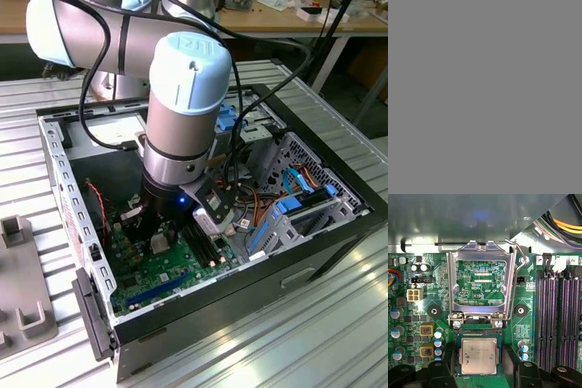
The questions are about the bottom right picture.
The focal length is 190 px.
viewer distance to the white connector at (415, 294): 14.8 centimetres
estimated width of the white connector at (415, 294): 1.3 centimetres
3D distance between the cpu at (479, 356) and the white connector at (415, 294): 7.4 centimetres
